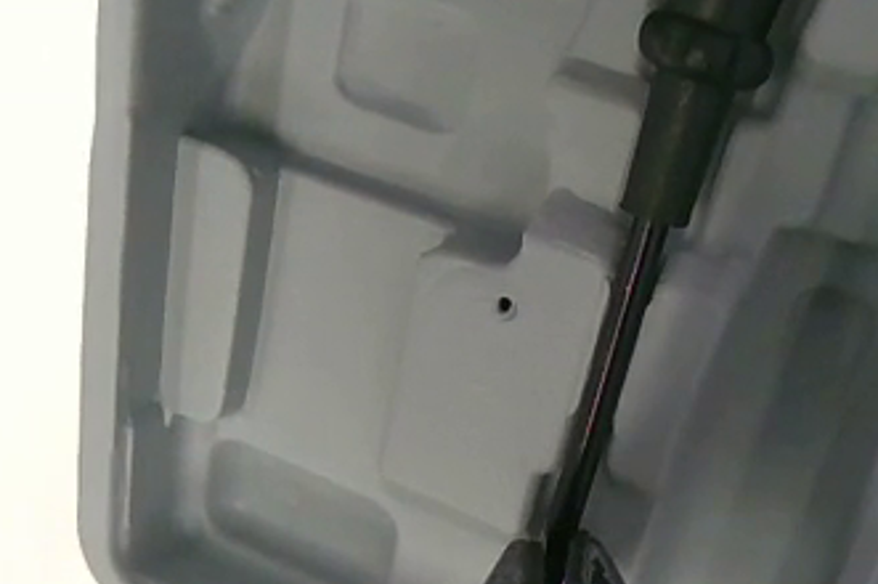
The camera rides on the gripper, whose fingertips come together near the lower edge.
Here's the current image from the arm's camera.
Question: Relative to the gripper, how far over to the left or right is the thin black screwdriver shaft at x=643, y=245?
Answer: The left/right displacement of the thin black screwdriver shaft at x=643, y=245 relative to the tool tip is 1.1 cm to the right.

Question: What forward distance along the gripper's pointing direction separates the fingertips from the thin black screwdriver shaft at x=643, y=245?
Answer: The axial distance from the jaws to the thin black screwdriver shaft at x=643, y=245 is 2.2 cm.

